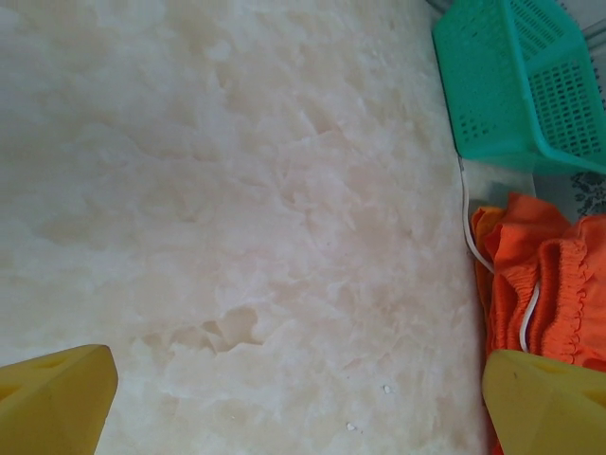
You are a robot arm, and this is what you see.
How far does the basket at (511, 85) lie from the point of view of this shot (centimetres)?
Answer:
40.2
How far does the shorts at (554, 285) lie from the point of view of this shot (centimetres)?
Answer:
38.3
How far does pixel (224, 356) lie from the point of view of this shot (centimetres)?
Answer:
23.6
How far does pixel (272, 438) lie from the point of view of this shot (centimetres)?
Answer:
24.4
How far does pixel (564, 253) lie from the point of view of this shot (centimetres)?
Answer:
38.2
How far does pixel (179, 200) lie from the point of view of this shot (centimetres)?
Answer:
23.8
